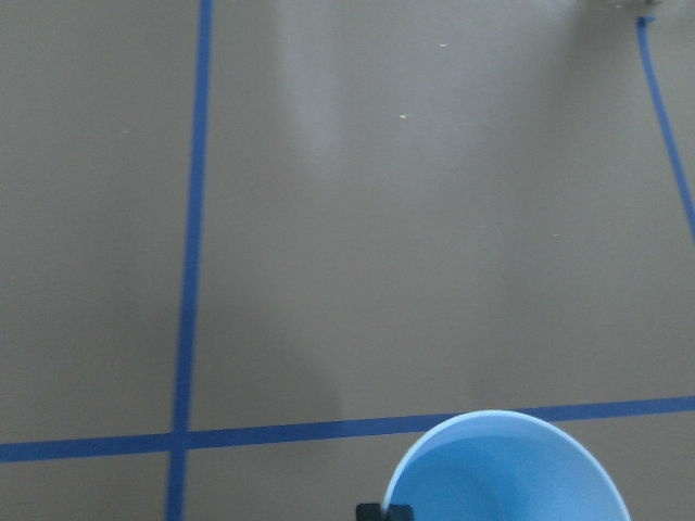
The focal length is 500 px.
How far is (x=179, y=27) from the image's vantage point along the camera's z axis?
374mm

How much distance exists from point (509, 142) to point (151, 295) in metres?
0.285

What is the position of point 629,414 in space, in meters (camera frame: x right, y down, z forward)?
(0.194, 0.104, 0.346)

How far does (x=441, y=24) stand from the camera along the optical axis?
0.414m

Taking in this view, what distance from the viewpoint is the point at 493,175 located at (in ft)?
1.253

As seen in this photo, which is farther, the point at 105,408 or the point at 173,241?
the point at 173,241

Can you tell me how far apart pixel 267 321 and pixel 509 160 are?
0.221 metres

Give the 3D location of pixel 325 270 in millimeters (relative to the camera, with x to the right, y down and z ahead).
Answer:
(-15, 5, 339)

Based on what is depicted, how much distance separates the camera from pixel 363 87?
0.385 m

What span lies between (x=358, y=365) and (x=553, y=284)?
15.5 cm

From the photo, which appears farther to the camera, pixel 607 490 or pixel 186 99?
pixel 186 99

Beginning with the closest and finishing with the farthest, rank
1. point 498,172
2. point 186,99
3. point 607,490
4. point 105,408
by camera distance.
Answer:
point 607,490 → point 105,408 → point 186,99 → point 498,172

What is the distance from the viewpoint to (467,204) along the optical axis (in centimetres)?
37.1

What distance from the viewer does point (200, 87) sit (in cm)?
36.3

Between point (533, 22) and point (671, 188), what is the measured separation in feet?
0.590

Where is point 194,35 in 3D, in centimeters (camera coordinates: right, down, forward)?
(-11.3, -16.9, 37.4)

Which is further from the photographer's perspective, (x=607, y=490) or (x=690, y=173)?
(x=690, y=173)

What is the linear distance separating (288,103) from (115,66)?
0.406 feet

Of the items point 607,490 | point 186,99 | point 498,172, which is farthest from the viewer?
point 498,172

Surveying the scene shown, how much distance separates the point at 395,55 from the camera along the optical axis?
39.8 centimetres

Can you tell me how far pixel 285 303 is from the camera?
32.8 centimetres

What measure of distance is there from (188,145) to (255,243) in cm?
8.5

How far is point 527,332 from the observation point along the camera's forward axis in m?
0.351
